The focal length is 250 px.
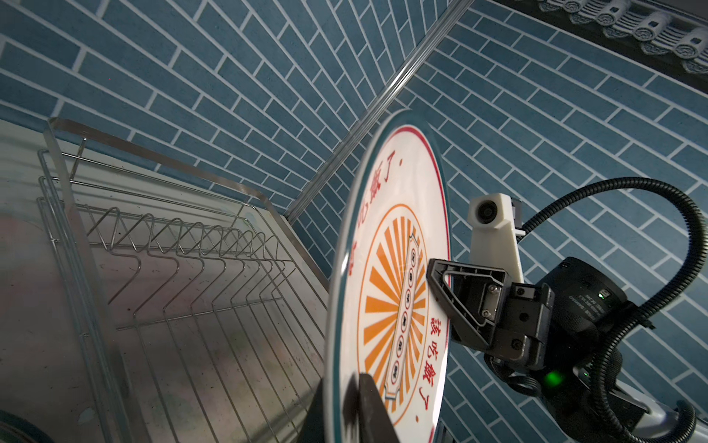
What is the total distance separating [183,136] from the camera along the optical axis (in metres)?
0.513

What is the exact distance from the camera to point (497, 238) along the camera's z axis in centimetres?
22.1

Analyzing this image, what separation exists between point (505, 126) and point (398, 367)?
718 millimetres

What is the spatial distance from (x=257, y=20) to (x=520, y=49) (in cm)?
64.5

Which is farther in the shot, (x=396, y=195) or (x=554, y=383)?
(x=554, y=383)

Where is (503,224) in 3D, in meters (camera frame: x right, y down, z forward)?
(0.140, -0.014, 0.217)

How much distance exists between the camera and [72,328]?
238 mm

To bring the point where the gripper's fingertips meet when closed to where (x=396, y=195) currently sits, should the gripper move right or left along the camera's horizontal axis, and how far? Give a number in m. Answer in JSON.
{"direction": "right", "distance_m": 0.028}

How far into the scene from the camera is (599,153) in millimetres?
550

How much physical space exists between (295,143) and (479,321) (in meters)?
0.649

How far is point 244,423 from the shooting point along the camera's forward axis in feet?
0.951

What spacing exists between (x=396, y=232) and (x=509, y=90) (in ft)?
2.429

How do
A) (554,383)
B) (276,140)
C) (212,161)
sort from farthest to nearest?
(276,140) > (212,161) > (554,383)

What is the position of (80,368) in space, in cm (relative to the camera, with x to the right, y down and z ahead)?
(-23.8, 10.5, 22.2)

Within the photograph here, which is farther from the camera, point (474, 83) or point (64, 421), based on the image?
point (474, 83)

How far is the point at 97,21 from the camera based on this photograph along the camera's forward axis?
1.145 ft

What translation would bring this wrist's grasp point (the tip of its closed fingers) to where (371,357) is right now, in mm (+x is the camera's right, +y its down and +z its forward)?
(12, -6, 10)

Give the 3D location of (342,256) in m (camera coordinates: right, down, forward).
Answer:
(-0.001, 0.004, 0.069)

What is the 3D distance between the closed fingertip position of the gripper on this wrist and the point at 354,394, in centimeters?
1.3

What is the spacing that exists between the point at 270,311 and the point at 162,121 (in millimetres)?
397

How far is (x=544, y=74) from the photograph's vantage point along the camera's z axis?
61.1 centimetres

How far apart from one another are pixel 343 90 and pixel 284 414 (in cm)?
70.5

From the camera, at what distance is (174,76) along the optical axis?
0.439 metres

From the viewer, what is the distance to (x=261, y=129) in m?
0.612

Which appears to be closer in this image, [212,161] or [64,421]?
[64,421]

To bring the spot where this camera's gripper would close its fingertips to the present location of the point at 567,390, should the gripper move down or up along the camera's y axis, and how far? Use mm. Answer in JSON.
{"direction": "down", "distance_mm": 75}

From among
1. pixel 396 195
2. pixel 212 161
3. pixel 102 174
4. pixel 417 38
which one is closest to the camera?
pixel 396 195
